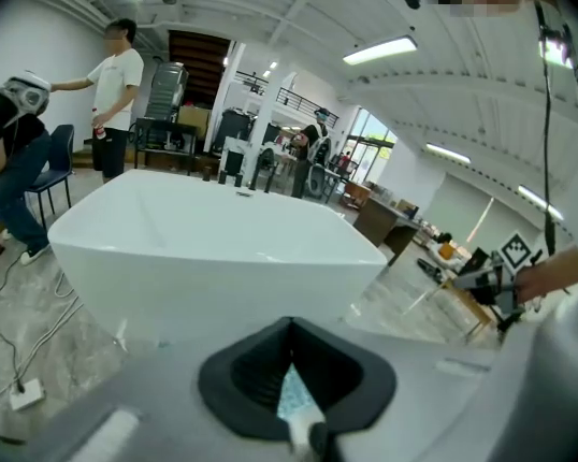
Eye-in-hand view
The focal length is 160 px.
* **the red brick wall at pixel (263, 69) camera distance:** not in this picture
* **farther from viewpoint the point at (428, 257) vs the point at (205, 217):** the point at (428, 257)
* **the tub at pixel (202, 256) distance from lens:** 1.4ft
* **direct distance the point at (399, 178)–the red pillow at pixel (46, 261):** red pillow not visible
